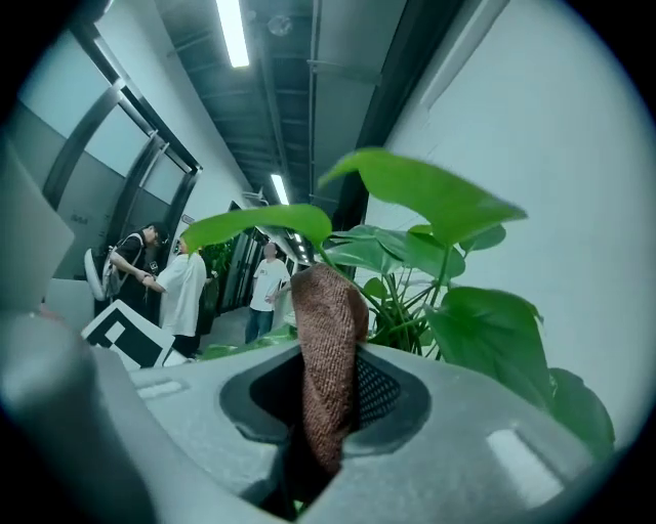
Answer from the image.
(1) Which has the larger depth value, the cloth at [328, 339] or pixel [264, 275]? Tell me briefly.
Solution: That's pixel [264, 275].
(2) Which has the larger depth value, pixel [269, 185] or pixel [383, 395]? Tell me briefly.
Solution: That's pixel [269, 185].
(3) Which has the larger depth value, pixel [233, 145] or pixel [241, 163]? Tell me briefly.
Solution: That's pixel [241, 163].
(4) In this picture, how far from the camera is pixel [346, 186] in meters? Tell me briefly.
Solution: I'd estimate 2.42 metres.
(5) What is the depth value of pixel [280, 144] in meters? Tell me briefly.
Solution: It's about 1.99 metres away.
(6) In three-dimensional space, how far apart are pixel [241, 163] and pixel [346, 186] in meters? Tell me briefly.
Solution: Close to 2.20 metres.
